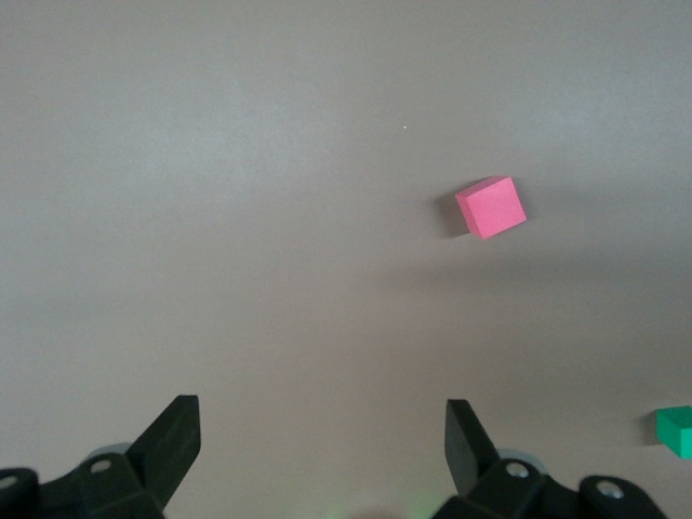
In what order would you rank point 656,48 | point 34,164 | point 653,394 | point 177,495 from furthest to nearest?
point 177,495
point 653,394
point 34,164
point 656,48

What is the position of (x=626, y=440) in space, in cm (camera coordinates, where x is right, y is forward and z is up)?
(43.6, 65.3, -27.8)

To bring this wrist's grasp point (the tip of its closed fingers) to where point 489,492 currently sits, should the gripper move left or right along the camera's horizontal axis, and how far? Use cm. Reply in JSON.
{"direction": "right", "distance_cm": 4.3}

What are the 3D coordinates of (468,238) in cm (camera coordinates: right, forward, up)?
(16.8, 58.8, 3.6)

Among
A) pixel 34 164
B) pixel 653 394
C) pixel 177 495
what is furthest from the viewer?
pixel 177 495

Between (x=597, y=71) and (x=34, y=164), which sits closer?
(x=597, y=71)

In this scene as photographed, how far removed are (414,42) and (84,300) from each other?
0.59 m

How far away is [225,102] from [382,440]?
552 millimetres

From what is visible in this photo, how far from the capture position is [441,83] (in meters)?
0.55

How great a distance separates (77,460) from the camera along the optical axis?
2.250 feet

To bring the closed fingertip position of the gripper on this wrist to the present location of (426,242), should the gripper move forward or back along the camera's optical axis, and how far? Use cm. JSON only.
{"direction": "forward", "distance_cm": 42.7}

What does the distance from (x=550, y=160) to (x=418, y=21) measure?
0.826 ft

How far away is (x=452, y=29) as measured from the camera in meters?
0.53

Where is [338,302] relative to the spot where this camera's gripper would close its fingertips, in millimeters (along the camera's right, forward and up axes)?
(-5, 450, 7)

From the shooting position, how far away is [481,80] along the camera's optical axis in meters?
0.54

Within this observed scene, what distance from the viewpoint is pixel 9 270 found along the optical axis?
61.7 centimetres

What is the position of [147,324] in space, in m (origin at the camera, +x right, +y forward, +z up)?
(-0.305, 0.630, -0.092)

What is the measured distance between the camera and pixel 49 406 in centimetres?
66.5

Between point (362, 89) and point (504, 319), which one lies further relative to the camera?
point (504, 319)

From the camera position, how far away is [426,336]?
2.042ft

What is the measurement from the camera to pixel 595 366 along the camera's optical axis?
2.055ft

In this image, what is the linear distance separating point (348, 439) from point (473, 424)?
583 mm

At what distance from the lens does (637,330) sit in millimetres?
613

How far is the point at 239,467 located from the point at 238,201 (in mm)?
432

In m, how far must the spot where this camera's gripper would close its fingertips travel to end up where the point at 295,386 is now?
0.50

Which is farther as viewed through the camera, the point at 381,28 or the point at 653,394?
the point at 653,394

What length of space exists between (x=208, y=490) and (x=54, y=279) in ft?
1.36
